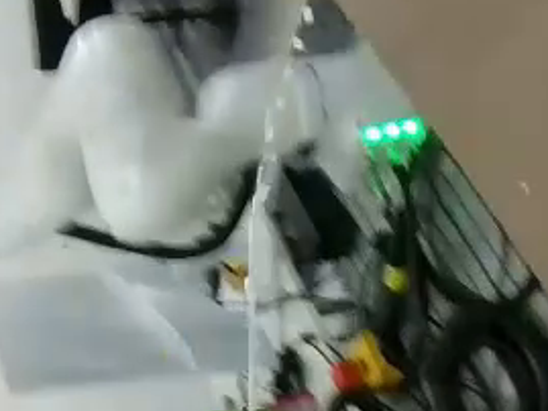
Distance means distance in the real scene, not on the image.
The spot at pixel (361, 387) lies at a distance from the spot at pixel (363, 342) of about 6.7 centimetres.
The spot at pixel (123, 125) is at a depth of 73.6 centimetres.
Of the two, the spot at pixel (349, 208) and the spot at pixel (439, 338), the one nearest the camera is the spot at pixel (439, 338).
